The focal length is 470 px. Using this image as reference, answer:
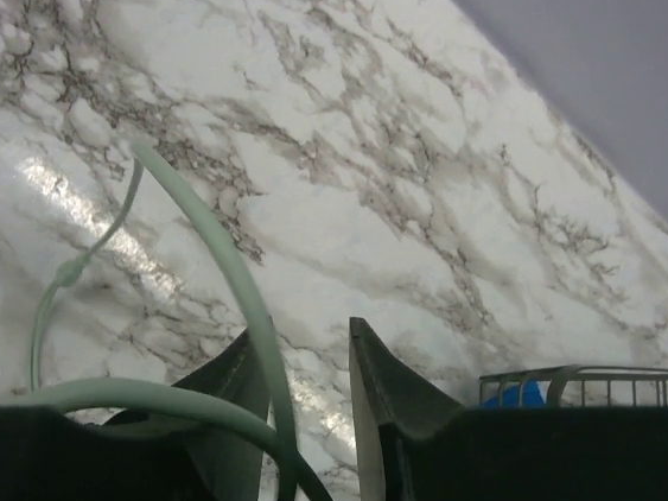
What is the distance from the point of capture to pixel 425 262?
16.01 inches

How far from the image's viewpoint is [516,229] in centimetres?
44.1

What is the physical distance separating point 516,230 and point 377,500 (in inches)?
16.01

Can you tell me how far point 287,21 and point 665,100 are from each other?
0.34 metres

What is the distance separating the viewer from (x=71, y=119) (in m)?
0.34

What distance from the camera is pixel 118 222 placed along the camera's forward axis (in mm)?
339

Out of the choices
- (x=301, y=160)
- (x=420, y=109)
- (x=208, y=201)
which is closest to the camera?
(x=208, y=201)

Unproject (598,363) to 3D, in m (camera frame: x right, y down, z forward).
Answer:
(0.251, 0.108, 0.442)

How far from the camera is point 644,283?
1.564ft

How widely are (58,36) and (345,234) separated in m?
0.27

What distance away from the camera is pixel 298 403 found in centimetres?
35.5

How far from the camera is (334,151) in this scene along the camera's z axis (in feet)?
1.31

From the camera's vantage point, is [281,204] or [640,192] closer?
[281,204]

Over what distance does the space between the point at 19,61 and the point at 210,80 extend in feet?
0.45

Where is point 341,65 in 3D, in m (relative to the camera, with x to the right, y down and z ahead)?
(0.006, -0.165, 0.416)

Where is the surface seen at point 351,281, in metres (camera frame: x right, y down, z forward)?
(0.014, 0.026, 0.384)

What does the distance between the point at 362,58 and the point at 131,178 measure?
22.9cm

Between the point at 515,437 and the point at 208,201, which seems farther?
the point at 208,201

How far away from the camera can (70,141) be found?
1.110 feet

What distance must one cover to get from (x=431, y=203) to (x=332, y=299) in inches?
5.01

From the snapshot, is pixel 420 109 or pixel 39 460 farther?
pixel 420 109

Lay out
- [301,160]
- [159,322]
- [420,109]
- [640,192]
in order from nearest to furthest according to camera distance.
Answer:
[159,322]
[301,160]
[420,109]
[640,192]

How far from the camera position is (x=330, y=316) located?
374 mm
